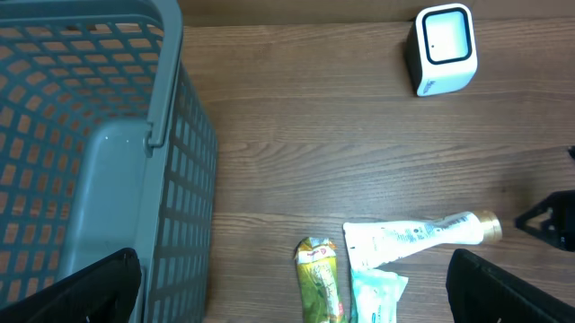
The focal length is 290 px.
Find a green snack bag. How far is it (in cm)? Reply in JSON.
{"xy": [316, 264], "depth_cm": 42.1}
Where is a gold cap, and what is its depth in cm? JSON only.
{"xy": [486, 215], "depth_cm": 43.7}
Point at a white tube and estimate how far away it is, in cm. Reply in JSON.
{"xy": [382, 241], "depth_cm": 44.1}
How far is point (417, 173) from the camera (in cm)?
48.4
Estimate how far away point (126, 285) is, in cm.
8.4
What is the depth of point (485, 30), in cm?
55.0
